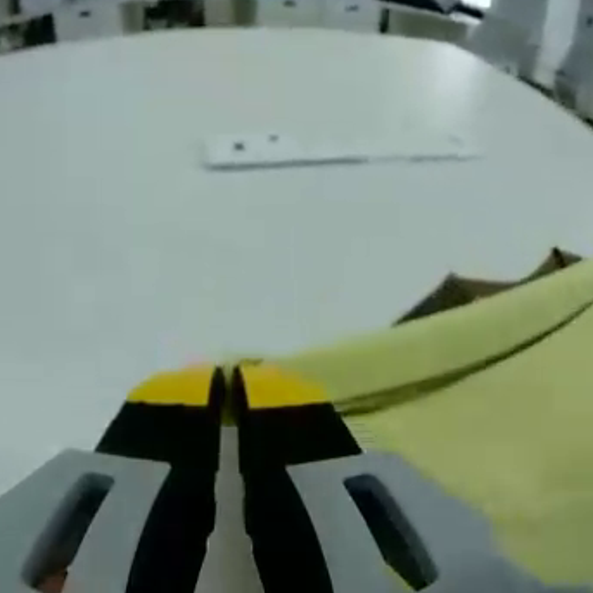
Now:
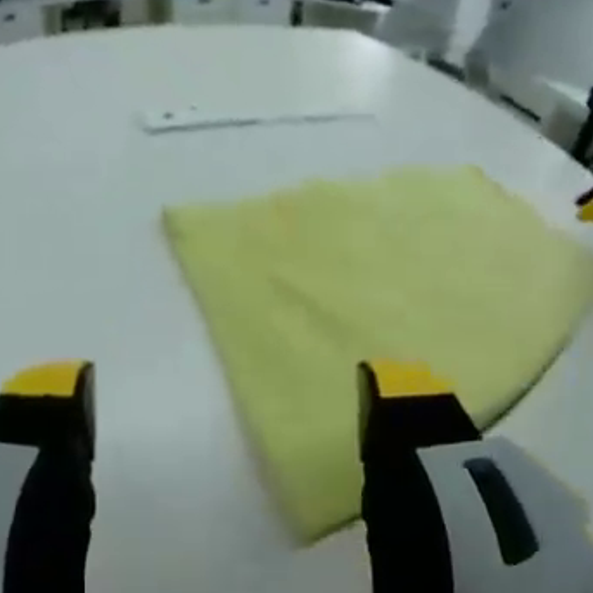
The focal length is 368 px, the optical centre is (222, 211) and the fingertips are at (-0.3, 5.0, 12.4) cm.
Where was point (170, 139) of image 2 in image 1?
[239, 181]
